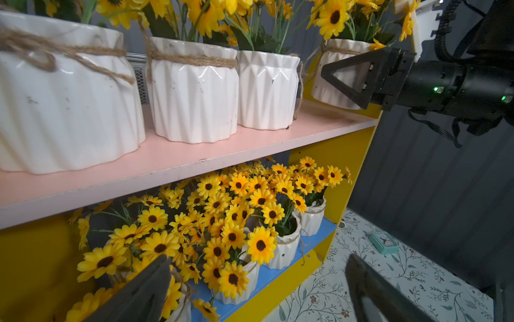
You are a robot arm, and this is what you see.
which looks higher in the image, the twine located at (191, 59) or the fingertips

In the image, the twine located at (191, 59) appears higher than the fingertips.

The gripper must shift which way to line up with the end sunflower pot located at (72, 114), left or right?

I'd say left.

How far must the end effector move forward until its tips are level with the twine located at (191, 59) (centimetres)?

The twine located at (191, 59) is 10.1 centimetres ahead.

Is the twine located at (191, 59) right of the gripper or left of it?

My answer: left.

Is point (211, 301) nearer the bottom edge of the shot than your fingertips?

Yes.

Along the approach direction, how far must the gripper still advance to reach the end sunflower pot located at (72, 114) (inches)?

Still 1.7 inches.

